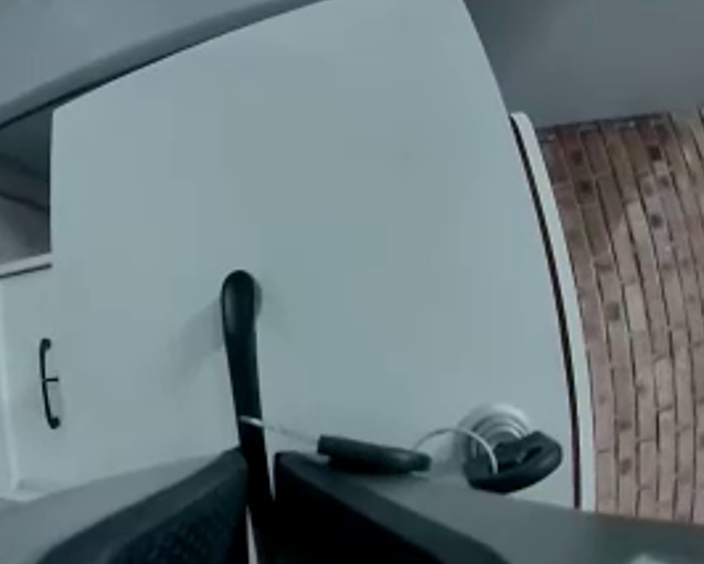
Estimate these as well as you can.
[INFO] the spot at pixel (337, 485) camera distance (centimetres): 8.9
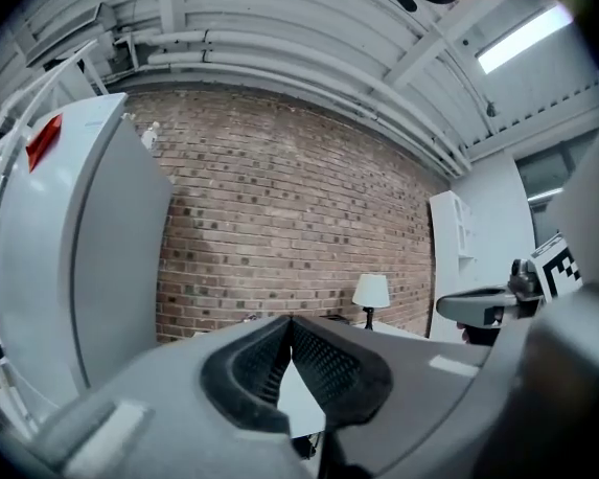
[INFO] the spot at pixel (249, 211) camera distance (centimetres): 86.2
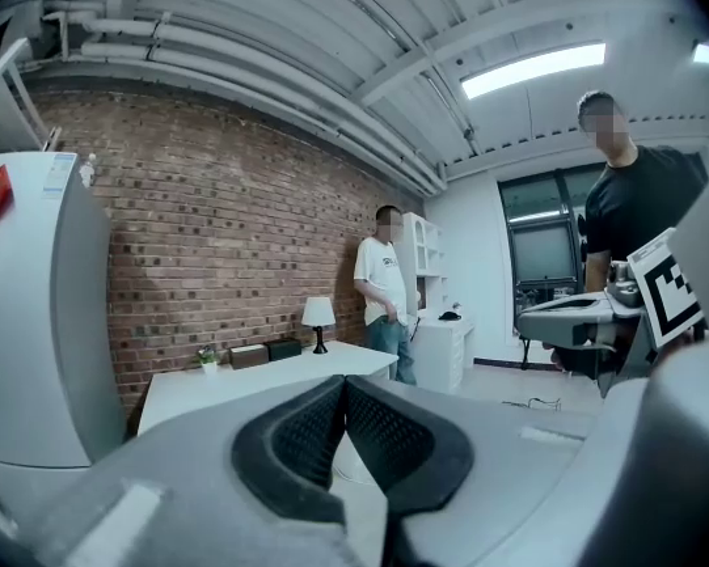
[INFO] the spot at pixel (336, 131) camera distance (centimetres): 150.1
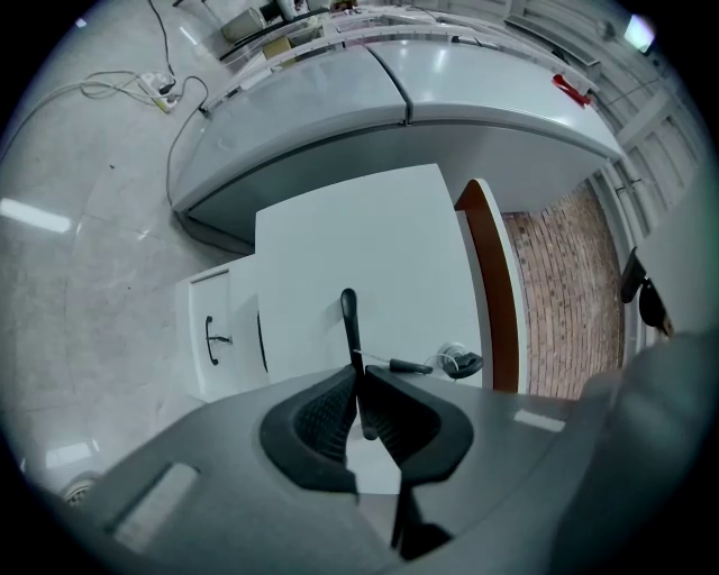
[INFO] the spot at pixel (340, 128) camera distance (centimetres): 25.5
